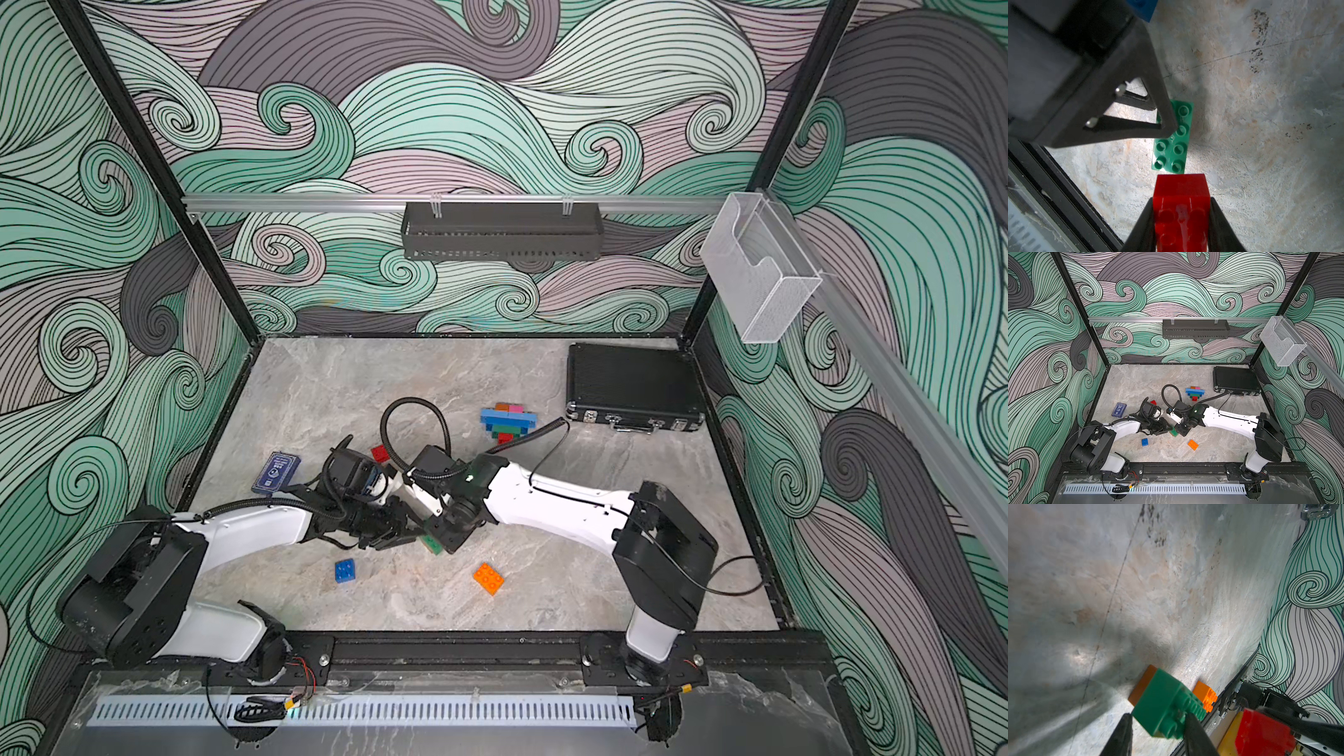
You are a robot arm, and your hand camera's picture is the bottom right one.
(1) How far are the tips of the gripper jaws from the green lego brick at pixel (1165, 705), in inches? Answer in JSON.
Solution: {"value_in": 0.5}
